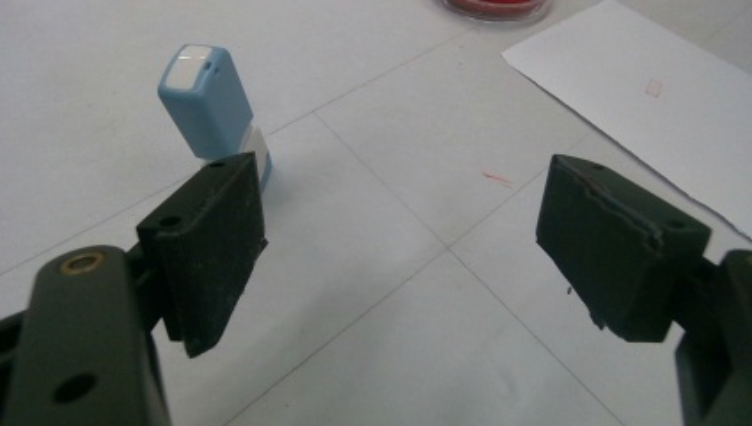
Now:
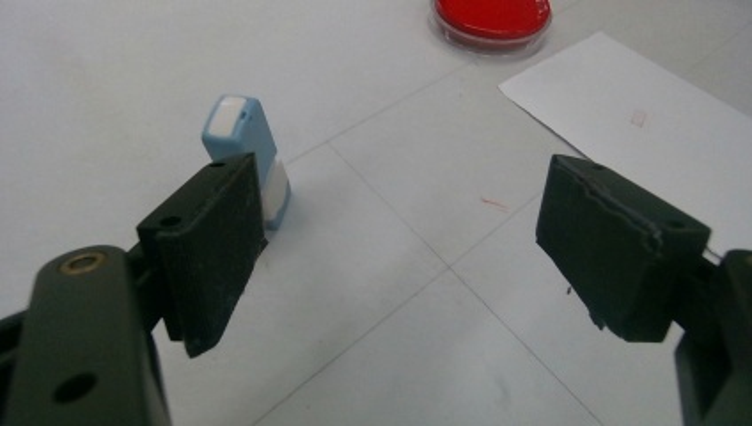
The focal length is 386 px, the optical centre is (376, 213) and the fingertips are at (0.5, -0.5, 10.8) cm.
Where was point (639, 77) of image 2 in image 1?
[653, 45]
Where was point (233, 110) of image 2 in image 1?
[196, 62]
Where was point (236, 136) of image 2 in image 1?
[199, 89]
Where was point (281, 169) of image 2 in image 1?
[258, 137]
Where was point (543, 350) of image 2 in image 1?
[551, 340]
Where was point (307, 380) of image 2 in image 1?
[287, 375]
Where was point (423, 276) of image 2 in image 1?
[418, 257]
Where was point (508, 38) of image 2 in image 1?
[511, 2]
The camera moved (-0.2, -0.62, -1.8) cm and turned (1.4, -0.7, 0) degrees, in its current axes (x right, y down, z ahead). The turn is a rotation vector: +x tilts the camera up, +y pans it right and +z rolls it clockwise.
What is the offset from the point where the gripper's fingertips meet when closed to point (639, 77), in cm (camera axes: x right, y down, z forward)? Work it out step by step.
Match in image 1: (653, 45)
Lens distortion: small
Without the rotation = (653, 45) rotated by (-1.4, 0.7, 0) degrees = (657, 55)
Shift in y = 55 - 77 = -22 px
Pixels from centre = 55 - 213 = -158 px
Depth = (focal length * move down - pixels from centre * move ahead) / shift = (386 * (-0.62) - (-158) * (-1.8)) / (-22) = (-239.32 - 284.4) / (-22) = -523.72 / (-22) = 23.8 cm
Right of the camera ≈ 16.4 cm
Down from the camera ≈ -8.5 cm
From the fingertips = (right, down, depth) - fingertips = (16.4, -8.5, 23.8) - (0.5, -0.5, 10.8) = (15.9, -8.0, 13.0) cm
Between the fingers? no
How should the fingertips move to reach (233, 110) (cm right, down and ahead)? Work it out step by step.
Match in image 1: (196, 62)
Lens distortion: small
Without the rotation = (196, 62) rotated by (-1.4, 0.7, 0) degrees = (203, 74)
Shift in y = 74 - 110 = -36 px
Pixels from centre = 74 - 213 = -139 px
Depth = (focal length * move down - pixels from centre * move ahead) / shift = (386 * (-0.62) - (-139) * (-1.8)) / (-36) = (-239.32 - 250.2) / (-36) = -489.52 / (-36) = 13.6 cm
Right of the camera = (x - centre x) * depth / focal length = (233 - 376) * 13.6 / 386 = -5.0 cm
Down from the camera = (y - centre y) * depth / focal length = (110 - 213) * 13.6 / 386 = -3.6 cm
From the fingertips = (right, down, depth) - fingertips = (-5.0, -3.6, 13.6) - (0.5, -0.5, 10.8) = (-5.5, -3.1, 2.8) cm
Between the fingers? no
